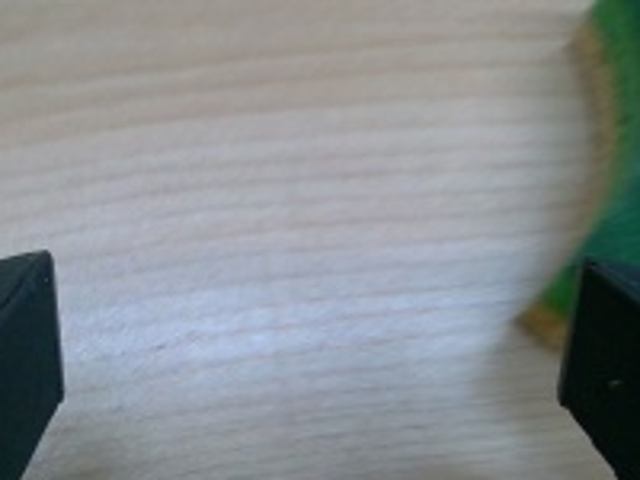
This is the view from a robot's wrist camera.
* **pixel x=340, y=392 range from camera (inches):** 4.9
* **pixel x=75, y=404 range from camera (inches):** 4.5
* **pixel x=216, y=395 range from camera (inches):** 4.7
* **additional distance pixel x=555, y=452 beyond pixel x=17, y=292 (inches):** 1.7
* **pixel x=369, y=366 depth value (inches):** 5.0
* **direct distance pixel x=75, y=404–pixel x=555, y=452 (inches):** 3.3
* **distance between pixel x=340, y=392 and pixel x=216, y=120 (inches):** 2.5
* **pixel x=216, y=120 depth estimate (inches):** 5.9
